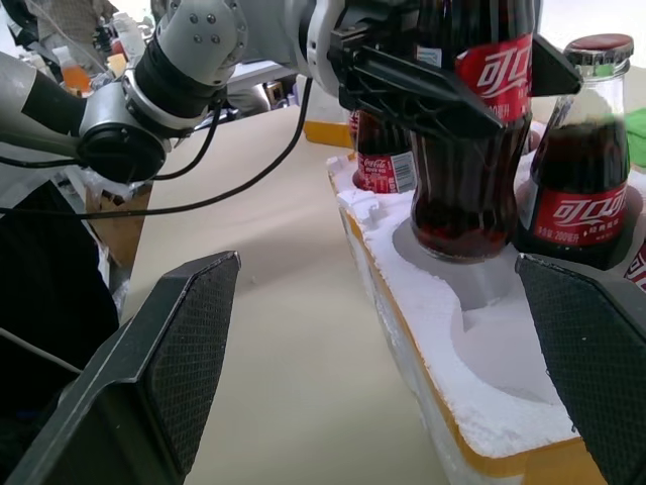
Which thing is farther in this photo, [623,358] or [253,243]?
[253,243]

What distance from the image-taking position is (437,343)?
0.172 metres

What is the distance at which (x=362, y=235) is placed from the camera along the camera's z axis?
9.82 inches

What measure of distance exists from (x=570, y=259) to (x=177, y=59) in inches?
10.82

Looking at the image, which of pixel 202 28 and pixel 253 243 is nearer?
pixel 202 28

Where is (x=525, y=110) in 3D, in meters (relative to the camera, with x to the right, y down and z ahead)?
(0.086, -0.056, 0.168)

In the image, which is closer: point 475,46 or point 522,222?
point 475,46

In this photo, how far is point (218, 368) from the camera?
86mm

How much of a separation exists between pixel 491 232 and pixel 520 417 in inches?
3.61

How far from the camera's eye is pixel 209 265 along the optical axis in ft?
0.280

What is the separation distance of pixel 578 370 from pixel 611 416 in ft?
0.034

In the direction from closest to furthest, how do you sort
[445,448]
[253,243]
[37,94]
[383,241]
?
[445,448]
[383,241]
[37,94]
[253,243]

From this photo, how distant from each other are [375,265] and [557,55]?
0.134 meters

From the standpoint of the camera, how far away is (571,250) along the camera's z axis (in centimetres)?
22.3

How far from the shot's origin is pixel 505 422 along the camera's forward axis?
0.452 feet

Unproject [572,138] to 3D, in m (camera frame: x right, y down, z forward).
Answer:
(0.127, -0.052, 0.200)

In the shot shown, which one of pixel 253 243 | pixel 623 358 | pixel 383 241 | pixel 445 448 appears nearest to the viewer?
pixel 623 358

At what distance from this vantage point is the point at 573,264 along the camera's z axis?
0.282ft

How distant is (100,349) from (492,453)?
125 millimetres

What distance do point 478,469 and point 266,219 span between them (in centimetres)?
37.6

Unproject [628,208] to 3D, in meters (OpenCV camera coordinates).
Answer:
(0.172, -0.019, 0.221)

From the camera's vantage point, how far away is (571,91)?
186 millimetres

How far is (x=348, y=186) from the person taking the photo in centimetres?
30.5
